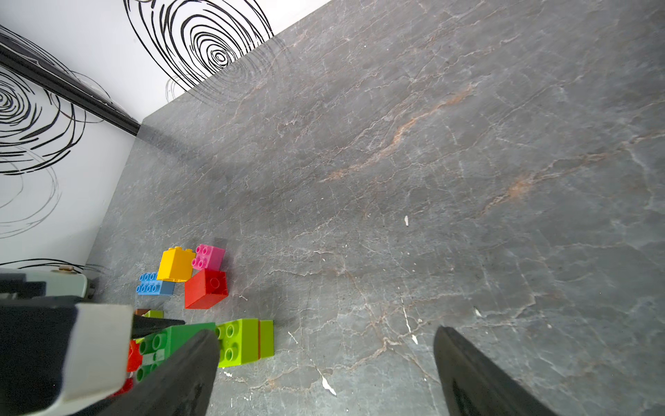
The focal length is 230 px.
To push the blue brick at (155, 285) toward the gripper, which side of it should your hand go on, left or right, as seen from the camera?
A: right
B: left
B
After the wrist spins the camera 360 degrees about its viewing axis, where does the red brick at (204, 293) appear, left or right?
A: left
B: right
A
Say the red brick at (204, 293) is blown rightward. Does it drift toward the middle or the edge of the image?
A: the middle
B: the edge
A
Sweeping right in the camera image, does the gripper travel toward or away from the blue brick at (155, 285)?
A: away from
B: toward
A
